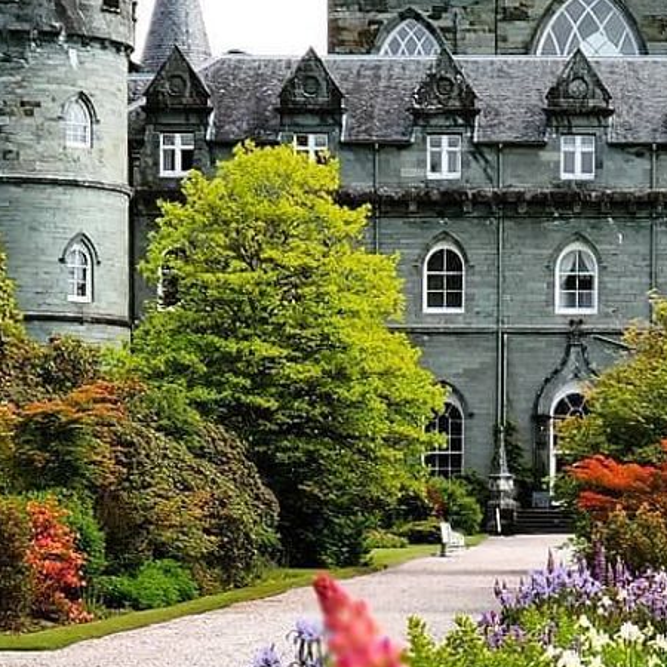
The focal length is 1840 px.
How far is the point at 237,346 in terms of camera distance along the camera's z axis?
97.3ft

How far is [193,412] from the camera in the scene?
27.6 m

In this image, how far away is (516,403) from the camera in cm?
4588

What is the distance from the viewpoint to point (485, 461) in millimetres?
45805

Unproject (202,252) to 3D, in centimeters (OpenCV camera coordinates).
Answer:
(-217, -134, 3129)

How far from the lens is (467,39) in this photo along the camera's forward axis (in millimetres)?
52540

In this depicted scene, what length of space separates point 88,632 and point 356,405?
12610 mm

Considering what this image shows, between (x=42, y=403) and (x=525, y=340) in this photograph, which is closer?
(x=42, y=403)

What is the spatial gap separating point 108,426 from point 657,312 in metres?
12.2

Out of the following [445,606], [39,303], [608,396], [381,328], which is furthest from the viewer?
[39,303]

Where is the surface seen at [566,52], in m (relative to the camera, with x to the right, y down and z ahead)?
(6.66, -8.00, 52.64)

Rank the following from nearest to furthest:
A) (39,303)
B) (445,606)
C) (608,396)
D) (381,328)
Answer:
1. (445,606)
2. (608,396)
3. (381,328)
4. (39,303)

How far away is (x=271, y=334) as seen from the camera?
3021 cm

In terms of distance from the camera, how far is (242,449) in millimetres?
28036

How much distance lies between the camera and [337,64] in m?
49.2

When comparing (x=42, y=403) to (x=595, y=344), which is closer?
(x=42, y=403)

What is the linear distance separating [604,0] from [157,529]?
33433mm

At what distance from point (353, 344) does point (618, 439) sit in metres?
6.06

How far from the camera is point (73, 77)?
4401 centimetres

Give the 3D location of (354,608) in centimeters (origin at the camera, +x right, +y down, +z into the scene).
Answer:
(2, 31, 210)

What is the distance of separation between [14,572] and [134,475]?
15.7 ft

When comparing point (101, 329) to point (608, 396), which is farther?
point (101, 329)

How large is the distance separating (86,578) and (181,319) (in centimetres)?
1016
